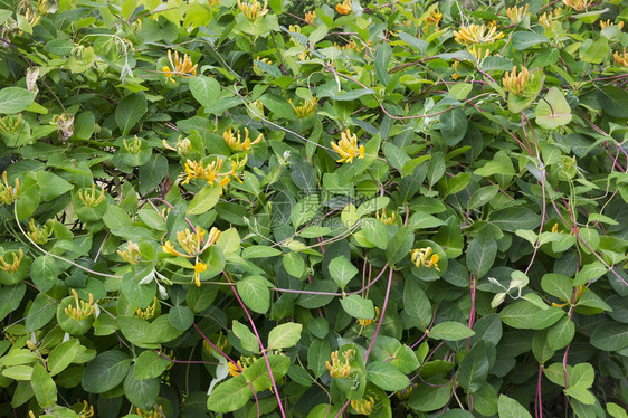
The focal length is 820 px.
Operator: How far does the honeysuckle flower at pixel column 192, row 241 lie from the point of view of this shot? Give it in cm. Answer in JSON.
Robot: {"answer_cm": 93.6}
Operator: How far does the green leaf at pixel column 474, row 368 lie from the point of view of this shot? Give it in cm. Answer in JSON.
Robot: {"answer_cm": 101.4}
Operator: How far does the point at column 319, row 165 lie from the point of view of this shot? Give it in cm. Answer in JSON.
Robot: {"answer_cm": 118.2}
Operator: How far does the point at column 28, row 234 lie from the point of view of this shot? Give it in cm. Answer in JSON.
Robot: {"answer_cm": 106.9}
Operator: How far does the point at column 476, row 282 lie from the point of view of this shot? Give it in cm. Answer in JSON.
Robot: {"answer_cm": 108.1}
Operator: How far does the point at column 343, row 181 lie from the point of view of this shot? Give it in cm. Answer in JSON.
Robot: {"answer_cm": 110.5}
